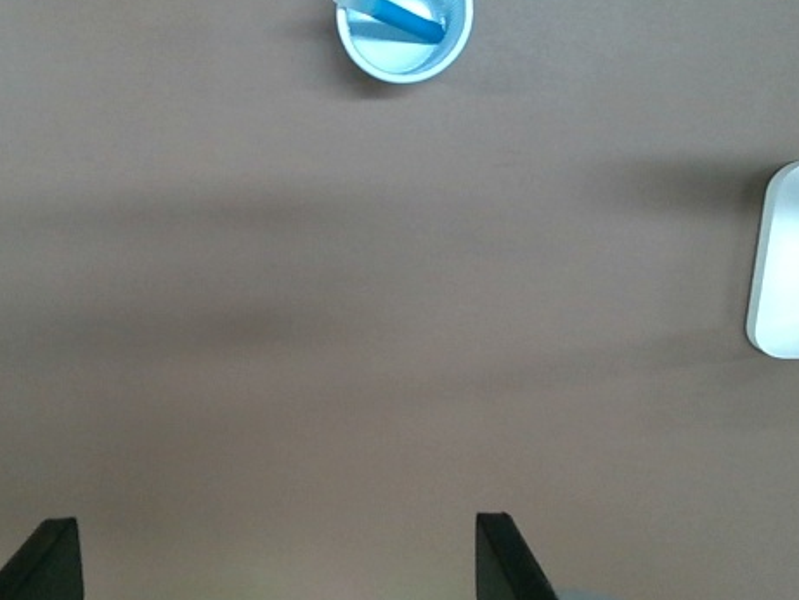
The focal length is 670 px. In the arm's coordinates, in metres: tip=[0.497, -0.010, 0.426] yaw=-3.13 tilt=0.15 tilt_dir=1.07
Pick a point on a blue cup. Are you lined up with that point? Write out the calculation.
Blue cup: at (458, 37)
Spot straight below the gripper: (342, 227)
Gap right in the image: about 0.083 m
Gap up in the image: about 0.144 m
Image right, in the arm's axes = (cos(yaw), sin(yaw)) = (cos(-3.13), sin(-3.13)) = (-1.000, -0.012)
Image up, in the arm's axes = (-sin(yaw), cos(yaw)) = (0.012, -1.000)
Move = gap right * image right + gap up * image up = 0.083 * (-1.000, -0.012) + 0.144 * (0.012, -1.000) = (-0.081, -0.145) m
Goal = tip + move = (0.497, -0.010) + (-0.081, -0.145) = (0.416, -0.155) m
Distance to move = sqrt((-0.081)^2 + (-0.145)^2) = 0.166 m
Lined up (within 0.02 m)? 0.166 >= 0.02, so no
